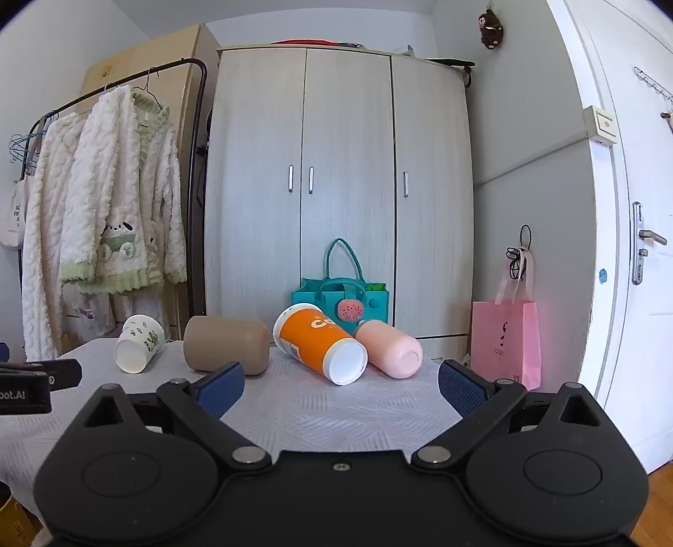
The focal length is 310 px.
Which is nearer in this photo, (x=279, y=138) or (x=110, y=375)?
(x=110, y=375)

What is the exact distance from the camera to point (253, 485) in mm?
48

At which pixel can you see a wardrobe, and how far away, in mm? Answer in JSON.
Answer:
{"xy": [341, 189], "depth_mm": 1089}

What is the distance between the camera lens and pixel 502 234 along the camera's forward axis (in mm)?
1018

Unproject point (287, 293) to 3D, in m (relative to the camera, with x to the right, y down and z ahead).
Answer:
(-0.183, -0.001, 1.109)

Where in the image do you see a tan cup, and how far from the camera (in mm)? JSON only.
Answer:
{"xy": [227, 344], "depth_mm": 373}

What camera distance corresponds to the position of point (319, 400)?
336 millimetres

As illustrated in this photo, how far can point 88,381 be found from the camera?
0.996 ft

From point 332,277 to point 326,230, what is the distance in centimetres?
17.0

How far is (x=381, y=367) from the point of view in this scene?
1.336ft

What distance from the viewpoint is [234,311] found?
1091mm

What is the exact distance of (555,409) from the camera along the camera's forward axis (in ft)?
0.215

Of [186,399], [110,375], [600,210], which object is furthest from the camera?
[600,210]

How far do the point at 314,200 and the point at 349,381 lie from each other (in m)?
0.829

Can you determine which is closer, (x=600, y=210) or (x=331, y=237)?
(x=600, y=210)

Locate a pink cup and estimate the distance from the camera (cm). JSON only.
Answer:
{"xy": [390, 348], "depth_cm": 39.5}

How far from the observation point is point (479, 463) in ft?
0.168

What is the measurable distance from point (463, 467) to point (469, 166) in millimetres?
1334

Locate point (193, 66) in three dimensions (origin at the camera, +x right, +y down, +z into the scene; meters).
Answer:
(-0.661, -1.034, 1.037)

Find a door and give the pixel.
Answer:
[639,236]

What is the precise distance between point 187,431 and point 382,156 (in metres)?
1.183

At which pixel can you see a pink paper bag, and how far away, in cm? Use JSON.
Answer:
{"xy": [505, 343], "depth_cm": 85.3}
